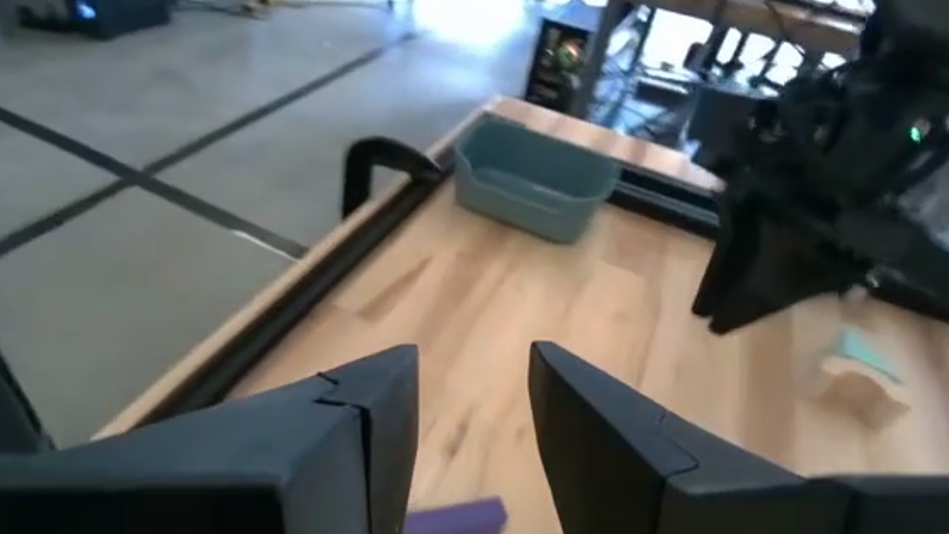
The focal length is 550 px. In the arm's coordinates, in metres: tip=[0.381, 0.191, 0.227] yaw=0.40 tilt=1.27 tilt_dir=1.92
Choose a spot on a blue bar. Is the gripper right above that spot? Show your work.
Blue bar: at (451, 522)
Spot straight below the gripper: below the picture
Offset right in the picture ≈ 0.032 m
Offset up in the picture ≈ 0.078 m
Picture right, in the arm's axes = (cos(yaw), sin(yaw)) = (cos(0.40), sin(0.40)) = (0.921, 0.389)
Picture up, in the arm's axes = (-sin(yaw), cos(yaw)) = (-0.389, 0.921)
Move = offset right * picture right + offset up * picture up = 0.032 * (0.921, 0.389) + 0.078 * (-0.389, 0.921) = (-0.001, 0.084) m
Target = tip + move = (0.381, 0.191) + (-0.001, 0.084) = (0.380, 0.275) m
Length of the move = sqrt((-0.001)^2 + 0.084^2) = 0.084 m
Lined up (within 0.02 m)? 0.084 >= 0.02, so no
